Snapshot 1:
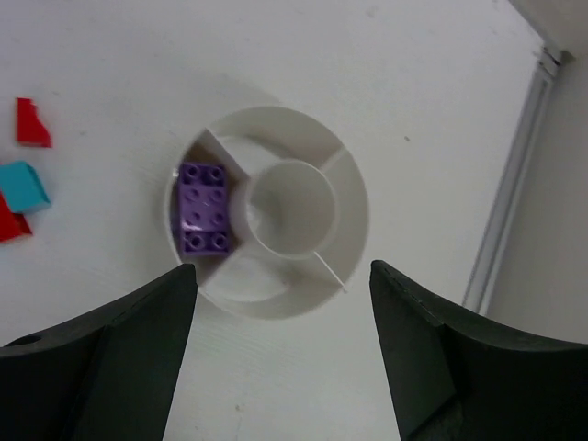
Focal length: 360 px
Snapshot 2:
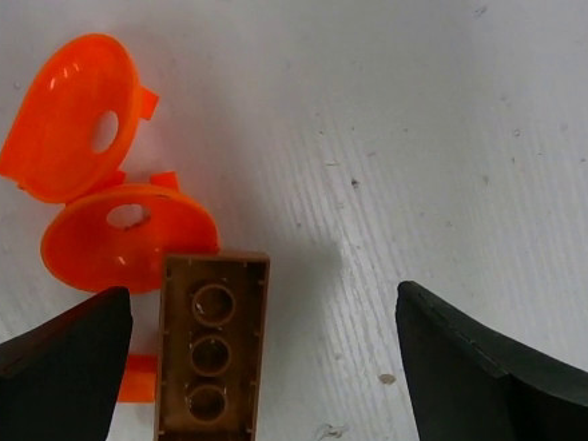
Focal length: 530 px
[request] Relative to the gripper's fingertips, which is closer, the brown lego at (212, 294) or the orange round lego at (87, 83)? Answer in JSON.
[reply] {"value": "brown lego"}
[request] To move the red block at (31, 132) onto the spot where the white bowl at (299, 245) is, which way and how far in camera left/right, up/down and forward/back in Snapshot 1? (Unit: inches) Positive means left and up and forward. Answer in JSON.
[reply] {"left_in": -7.5, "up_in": -3.1, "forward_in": -0.6}
